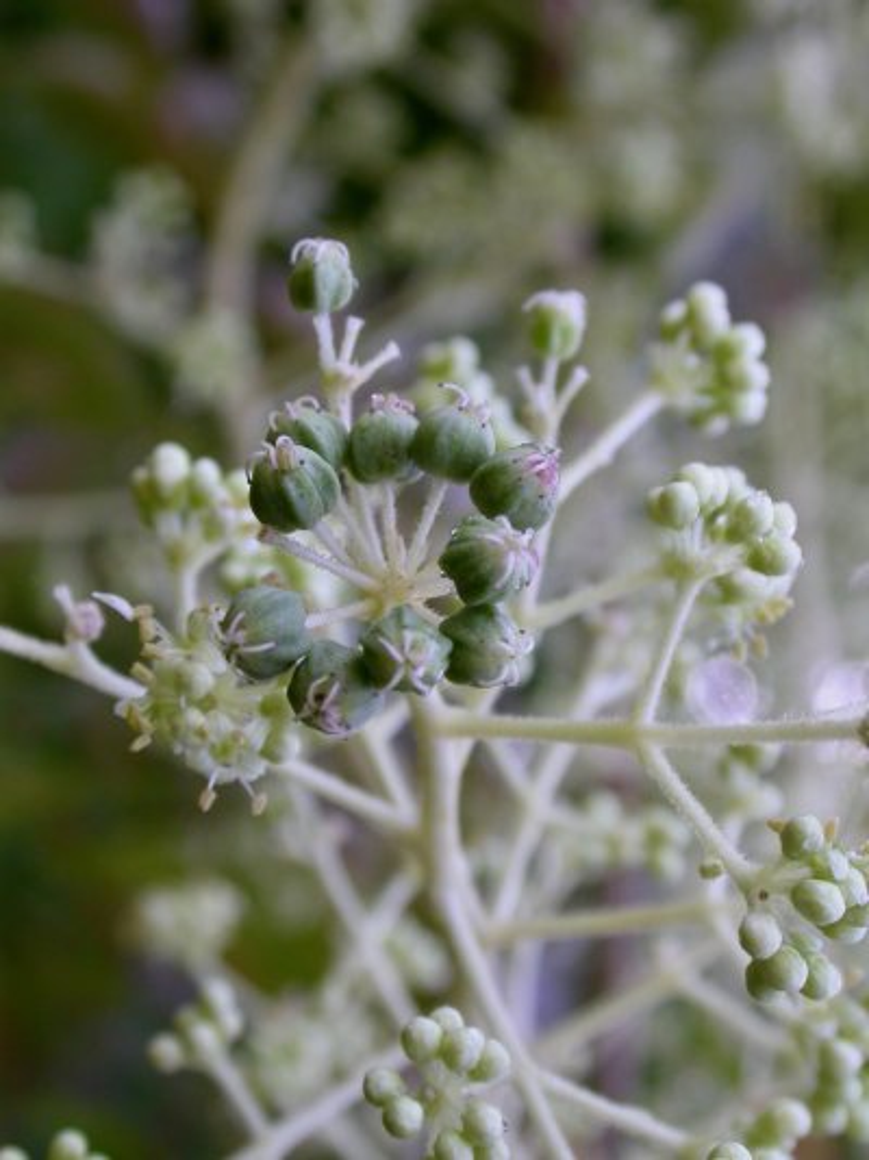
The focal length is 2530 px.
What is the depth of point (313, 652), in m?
0.10
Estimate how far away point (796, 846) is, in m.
0.10
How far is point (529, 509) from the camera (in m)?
0.10
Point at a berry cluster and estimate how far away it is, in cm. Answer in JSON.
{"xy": [728, 539], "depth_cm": 10.8}
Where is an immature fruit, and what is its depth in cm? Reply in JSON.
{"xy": [292, 487], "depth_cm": 9.7}
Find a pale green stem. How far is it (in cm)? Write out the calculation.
Pixel: (650, 730)
Opposite edges: (437, 726), (859, 735)
Span in the image = √((859 - 437)² + (735 - 726)²) = 422 px
True span ≈ 1.7 cm
Depth = focal length × true span / span in the image = 2530 × 1.7 / 422 = 10.2 cm
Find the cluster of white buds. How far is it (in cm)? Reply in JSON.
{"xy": [207, 707], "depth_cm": 10.3}
